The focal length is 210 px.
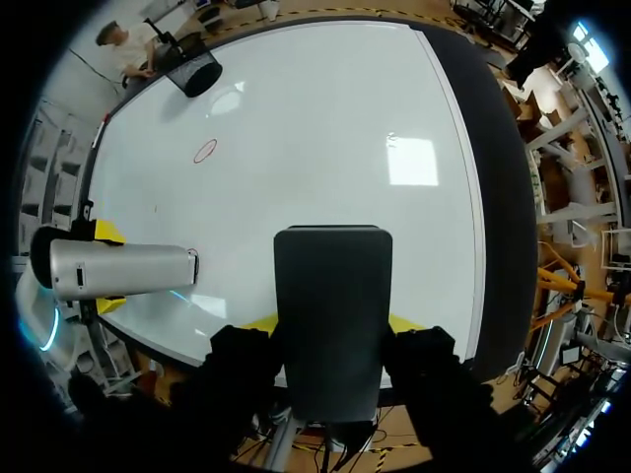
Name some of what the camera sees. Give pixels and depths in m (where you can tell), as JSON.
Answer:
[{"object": "eraser", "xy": [333, 315], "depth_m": 0.082}, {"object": "probe", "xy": [122, 271]}]

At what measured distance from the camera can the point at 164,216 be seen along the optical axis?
0.234m

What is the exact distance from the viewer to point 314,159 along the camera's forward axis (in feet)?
0.713

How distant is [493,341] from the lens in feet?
0.633

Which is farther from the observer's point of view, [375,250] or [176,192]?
[176,192]

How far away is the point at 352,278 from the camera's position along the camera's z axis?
8.2 centimetres

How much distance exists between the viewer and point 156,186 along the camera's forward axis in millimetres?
238

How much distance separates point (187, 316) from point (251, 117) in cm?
28.6

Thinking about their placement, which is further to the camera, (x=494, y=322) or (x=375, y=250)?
(x=494, y=322)

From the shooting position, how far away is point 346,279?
0.082 meters

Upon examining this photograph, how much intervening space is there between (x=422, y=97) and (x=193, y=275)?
1.229 ft

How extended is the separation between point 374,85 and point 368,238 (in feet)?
0.807

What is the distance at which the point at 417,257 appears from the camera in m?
0.206

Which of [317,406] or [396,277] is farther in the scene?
[396,277]

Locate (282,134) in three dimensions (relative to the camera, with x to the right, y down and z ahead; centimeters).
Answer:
(-5.5, -12.3, 22.2)

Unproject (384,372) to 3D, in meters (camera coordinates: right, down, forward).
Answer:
(0.065, 0.159, 0.201)

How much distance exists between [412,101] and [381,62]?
8.6 centimetres

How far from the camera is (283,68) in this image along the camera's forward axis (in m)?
0.227
